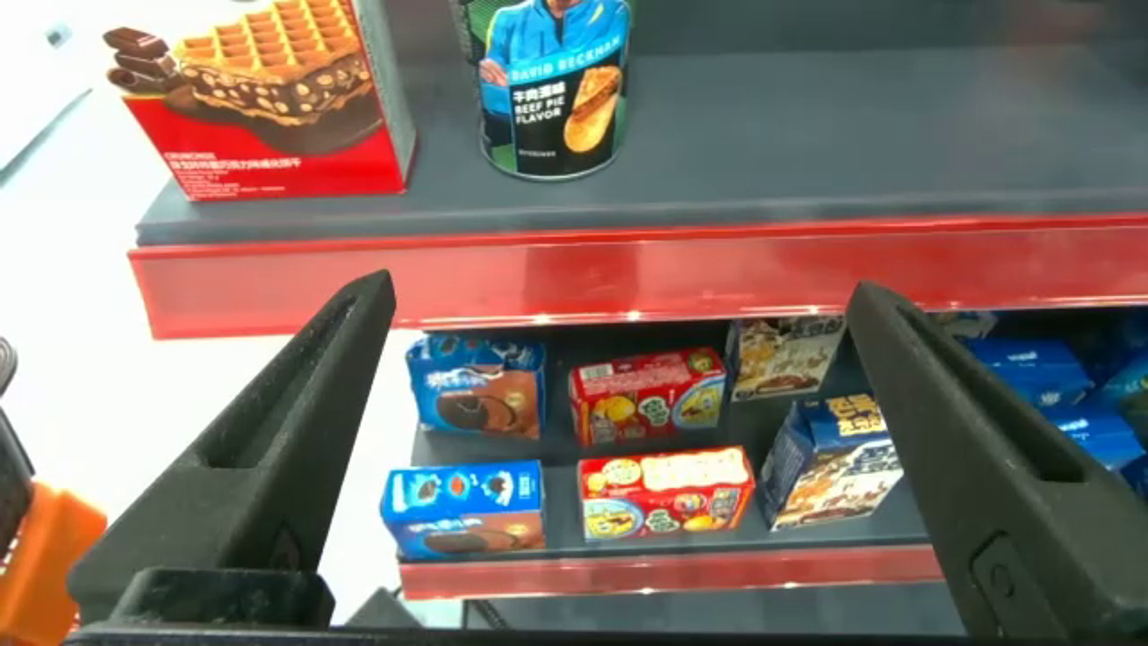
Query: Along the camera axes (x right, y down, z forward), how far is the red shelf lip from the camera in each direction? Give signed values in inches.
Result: [6.8, -1.1, 9.2]
